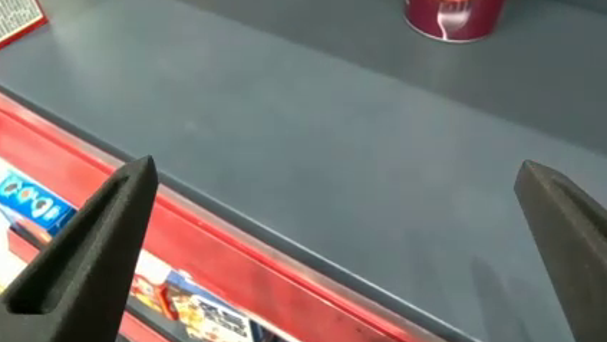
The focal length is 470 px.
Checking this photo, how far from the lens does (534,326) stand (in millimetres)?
226

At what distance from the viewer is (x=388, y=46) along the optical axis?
35.9 cm

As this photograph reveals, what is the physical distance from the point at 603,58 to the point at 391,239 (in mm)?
246

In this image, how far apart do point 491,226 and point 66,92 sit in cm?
28.3

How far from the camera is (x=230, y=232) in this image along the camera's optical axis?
0.826 feet

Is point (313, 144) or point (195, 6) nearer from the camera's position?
point (313, 144)

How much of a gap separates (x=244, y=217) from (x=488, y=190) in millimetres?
145

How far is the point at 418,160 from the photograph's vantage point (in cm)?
28.9

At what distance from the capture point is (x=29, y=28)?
351 mm

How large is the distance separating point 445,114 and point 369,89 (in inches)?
2.14

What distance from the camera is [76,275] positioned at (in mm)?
82

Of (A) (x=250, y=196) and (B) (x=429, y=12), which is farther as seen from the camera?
(B) (x=429, y=12)

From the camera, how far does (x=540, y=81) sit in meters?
0.340

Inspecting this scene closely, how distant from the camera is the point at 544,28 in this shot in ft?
1.243

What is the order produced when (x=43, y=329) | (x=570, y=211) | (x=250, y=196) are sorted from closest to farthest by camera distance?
(x=43, y=329)
(x=570, y=211)
(x=250, y=196)

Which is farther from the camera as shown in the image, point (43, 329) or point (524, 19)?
point (524, 19)

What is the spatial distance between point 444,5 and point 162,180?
233 mm

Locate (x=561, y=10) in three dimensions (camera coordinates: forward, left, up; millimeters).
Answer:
(391, -217, 134)

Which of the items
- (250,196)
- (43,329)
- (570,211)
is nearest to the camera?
(43,329)

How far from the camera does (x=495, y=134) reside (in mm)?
306

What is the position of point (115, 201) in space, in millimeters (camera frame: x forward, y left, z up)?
(103, 41, -7)

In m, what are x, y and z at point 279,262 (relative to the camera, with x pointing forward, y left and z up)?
(0.244, 0.013, -0.048)

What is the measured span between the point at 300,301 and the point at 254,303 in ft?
0.101
